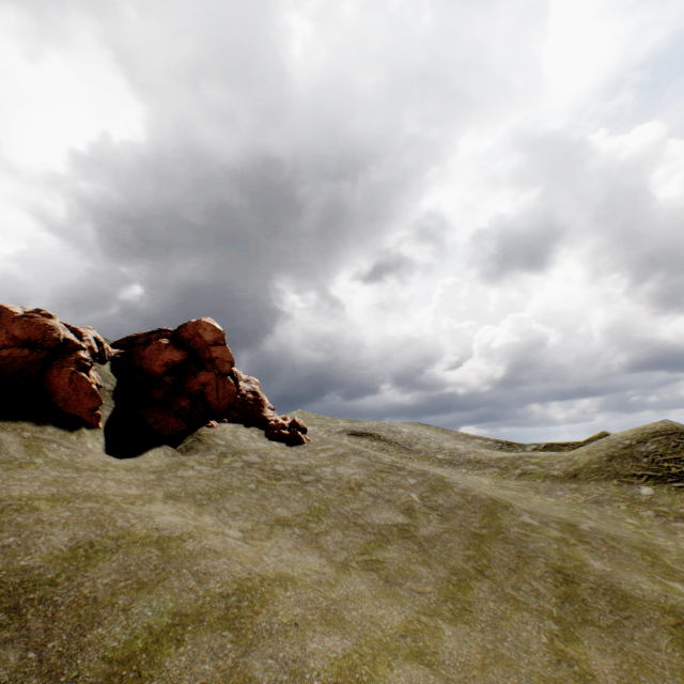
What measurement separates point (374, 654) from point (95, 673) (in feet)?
18.0

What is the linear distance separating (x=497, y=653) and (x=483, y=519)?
8.06 metres

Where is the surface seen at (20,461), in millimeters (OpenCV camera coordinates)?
(-11746, 4358, 12508)

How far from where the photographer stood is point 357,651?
759 centimetres

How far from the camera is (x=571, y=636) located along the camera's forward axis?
1034 cm

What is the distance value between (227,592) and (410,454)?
111ft

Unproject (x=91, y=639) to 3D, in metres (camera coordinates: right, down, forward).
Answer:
(-4.90, 5.82, 6.69)

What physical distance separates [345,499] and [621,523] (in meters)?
17.2

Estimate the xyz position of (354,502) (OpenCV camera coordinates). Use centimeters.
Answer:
(61, 792, 1684)

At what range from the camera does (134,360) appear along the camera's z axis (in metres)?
24.6

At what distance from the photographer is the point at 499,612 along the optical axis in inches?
434

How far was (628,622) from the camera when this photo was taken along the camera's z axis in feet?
36.6

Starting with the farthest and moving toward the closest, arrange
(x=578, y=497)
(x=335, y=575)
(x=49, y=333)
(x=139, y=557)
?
(x=578, y=497) → (x=49, y=333) → (x=335, y=575) → (x=139, y=557)

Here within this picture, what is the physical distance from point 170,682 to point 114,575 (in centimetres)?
310

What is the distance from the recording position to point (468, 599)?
452 inches

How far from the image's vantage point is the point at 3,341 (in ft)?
51.0

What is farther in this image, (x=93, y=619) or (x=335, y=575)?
(x=335, y=575)

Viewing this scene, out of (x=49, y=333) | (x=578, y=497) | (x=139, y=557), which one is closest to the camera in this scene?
(x=139, y=557)

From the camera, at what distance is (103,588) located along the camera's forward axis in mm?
7715

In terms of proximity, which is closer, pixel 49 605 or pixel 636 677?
pixel 49 605

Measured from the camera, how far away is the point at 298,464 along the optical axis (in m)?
20.0

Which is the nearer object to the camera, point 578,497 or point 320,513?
point 320,513

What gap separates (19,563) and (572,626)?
15.4 metres
